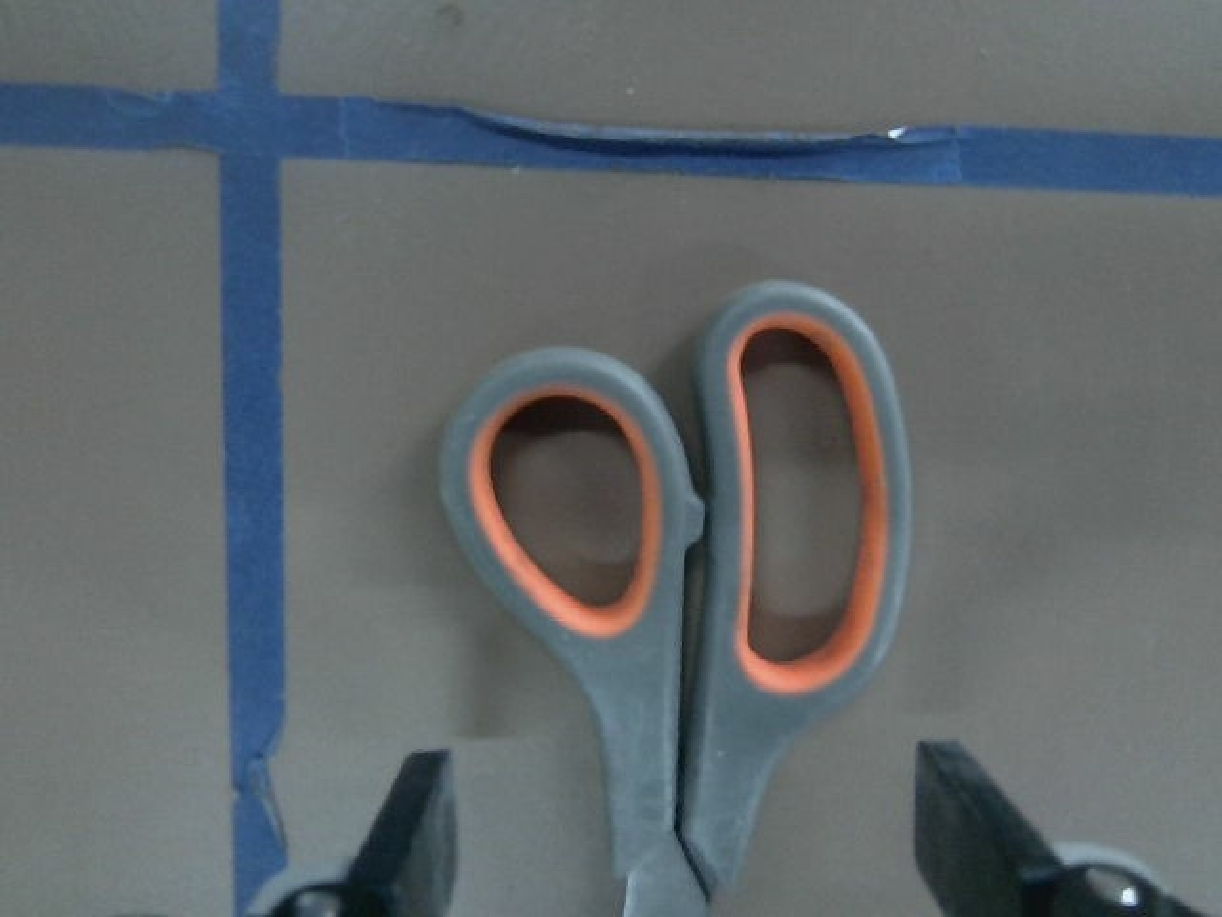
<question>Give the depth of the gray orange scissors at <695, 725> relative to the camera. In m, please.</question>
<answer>0.153</answer>
